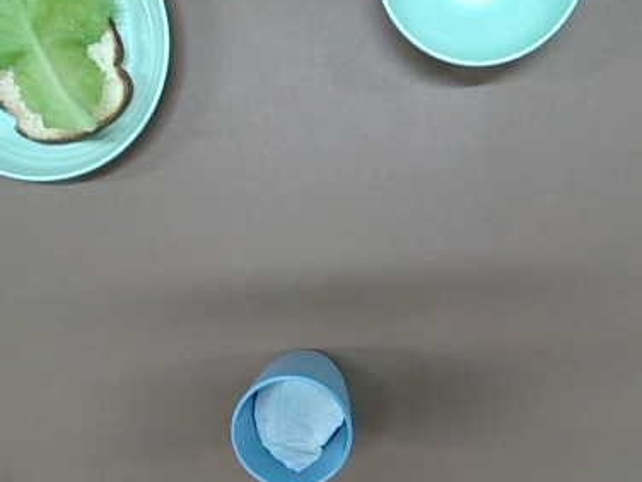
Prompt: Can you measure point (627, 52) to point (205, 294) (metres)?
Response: roughly 0.360 metres

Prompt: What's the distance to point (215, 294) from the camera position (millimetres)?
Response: roughly 520 millimetres

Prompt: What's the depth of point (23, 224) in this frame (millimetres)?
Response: roughly 523 millimetres

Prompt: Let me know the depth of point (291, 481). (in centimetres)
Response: roughly 43.5 centimetres

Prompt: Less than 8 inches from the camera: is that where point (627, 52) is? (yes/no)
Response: no

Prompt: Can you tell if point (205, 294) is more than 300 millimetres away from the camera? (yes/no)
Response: yes

